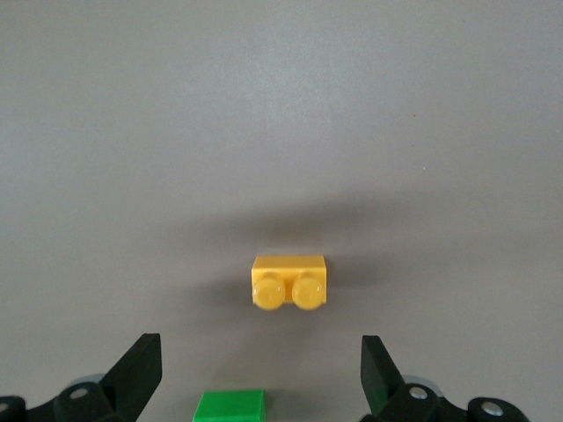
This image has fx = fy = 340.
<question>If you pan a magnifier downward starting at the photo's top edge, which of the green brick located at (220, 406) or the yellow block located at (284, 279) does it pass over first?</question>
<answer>The yellow block.</answer>
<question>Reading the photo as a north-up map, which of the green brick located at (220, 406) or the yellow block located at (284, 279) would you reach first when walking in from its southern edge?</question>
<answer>The green brick.</answer>
